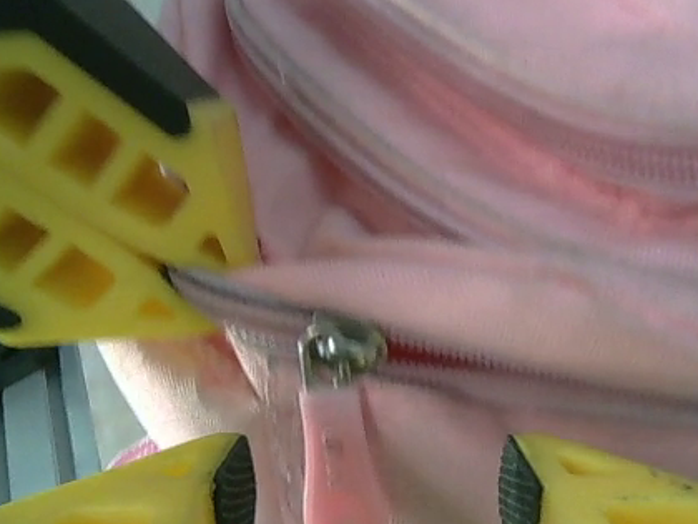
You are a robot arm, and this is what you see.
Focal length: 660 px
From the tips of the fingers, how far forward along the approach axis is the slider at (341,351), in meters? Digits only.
0.016
